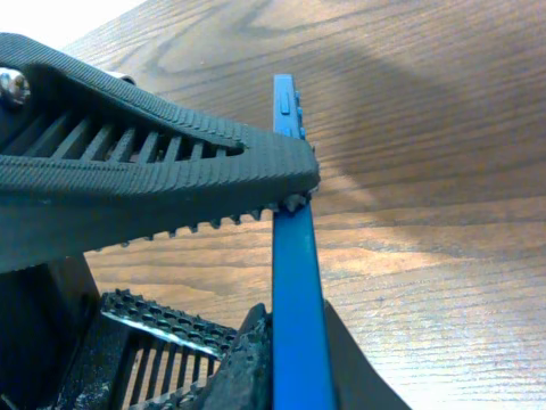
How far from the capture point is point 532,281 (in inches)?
8.13

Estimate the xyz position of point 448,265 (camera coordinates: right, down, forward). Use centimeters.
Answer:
(11.0, 3.8, 22.8)

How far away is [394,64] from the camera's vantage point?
27.9 cm

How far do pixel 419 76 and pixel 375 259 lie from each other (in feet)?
0.451

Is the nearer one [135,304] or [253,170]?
[253,170]

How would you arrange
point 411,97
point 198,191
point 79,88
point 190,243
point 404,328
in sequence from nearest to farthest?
1. point 198,191
2. point 79,88
3. point 404,328
4. point 411,97
5. point 190,243

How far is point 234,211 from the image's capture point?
6.1cm

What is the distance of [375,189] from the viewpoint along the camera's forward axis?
261mm

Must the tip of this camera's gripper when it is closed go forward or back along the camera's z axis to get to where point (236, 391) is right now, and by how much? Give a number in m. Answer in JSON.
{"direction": "back", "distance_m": 0.035}

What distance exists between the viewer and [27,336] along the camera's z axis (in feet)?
0.358

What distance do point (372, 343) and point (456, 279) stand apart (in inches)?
2.62

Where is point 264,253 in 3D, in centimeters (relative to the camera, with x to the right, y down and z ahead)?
(-0.6, 3.8, 28.8)

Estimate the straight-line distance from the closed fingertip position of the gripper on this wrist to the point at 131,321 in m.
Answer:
0.070

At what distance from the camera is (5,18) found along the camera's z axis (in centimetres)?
46.5

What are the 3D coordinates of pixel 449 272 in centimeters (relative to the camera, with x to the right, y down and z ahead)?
(11.0, 4.2, 22.7)

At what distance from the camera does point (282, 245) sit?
0.260 feet

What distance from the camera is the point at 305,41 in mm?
322

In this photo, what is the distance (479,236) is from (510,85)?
0.103 m

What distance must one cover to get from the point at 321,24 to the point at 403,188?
0.168 metres

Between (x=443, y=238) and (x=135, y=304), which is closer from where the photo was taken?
(x=135, y=304)

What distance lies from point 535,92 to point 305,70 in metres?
0.169

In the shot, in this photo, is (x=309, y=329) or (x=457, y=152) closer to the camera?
(x=309, y=329)

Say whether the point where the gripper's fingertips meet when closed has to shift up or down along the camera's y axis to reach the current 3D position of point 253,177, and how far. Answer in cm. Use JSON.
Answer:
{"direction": "up", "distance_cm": 3.9}

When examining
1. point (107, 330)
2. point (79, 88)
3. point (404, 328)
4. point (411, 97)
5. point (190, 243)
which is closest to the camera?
point (79, 88)

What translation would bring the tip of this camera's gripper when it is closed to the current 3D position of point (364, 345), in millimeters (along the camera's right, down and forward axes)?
(58, 57, 143)

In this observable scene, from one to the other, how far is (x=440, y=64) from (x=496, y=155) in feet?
0.262

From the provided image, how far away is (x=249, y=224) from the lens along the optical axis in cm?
30.0
